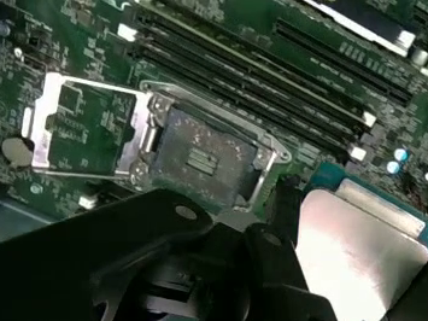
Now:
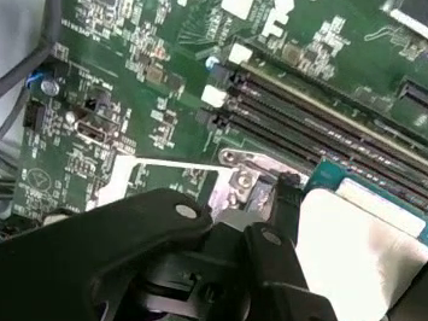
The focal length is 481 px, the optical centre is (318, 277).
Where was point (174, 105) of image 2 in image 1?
[101, 44]
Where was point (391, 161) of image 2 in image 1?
[276, 89]
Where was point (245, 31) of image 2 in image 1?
out of view
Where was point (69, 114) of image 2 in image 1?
[17, 49]
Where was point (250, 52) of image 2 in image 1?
out of view
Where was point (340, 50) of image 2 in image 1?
out of view
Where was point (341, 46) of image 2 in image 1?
out of view
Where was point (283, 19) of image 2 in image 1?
out of view
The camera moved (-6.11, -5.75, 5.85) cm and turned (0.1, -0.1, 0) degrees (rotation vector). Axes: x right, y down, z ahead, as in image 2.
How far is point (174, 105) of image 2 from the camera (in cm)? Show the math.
In image 1: (101, 44)
Lens distortion: small
With the camera's turn undone = (101, 44) rotated by (-0.1, 0.1, 0) degrees = (102, 45)
Parallax in x = 102 - 174 = -72 px
Pixels from centre = 102 - 318 = -216 px
Depth = (focal length * move right - pixels from centre * move ahead) / parallax = (481 * (-6.11) - (-216) * 5.85) / (-72) = (-2938.91 - (-1263.6)) / (-72) = -1675.31 / (-72) = 23.3 cm
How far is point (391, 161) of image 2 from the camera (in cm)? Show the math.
In image 1: (276, 89)
Lens distortion: small
With the camera's turn undone = (276, 89) rotated by (-0.1, 0.1, 0) degrees = (277, 90)
Parallax in x = 277 - 391 = -114 px
Pixels from centre = 277 - 318 = -41 px
Depth = (focal length * move right - pixels from centre * move ahead) / parallax = (481 * (-6.11) - (-41) * 5.85) / (-114) = (-2938.91 - (-239.85)) / (-114) = -2699.06 / (-114) = 23.7 cm
